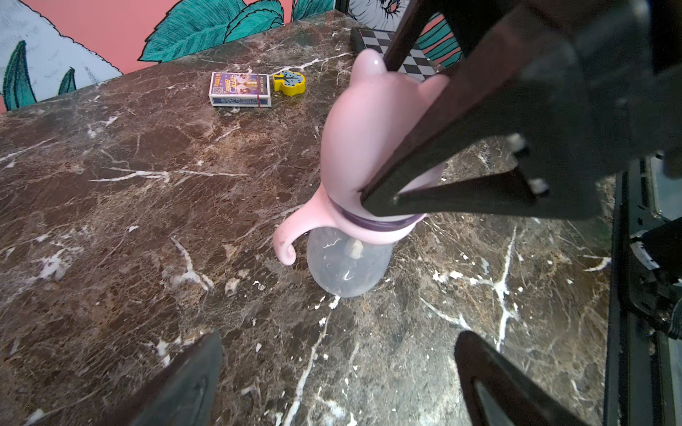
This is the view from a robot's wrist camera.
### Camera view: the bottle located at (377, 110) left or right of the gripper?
right

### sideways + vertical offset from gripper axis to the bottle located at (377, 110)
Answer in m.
right 0.018m and up 0.076m

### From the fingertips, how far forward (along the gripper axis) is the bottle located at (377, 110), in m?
around 0.048m

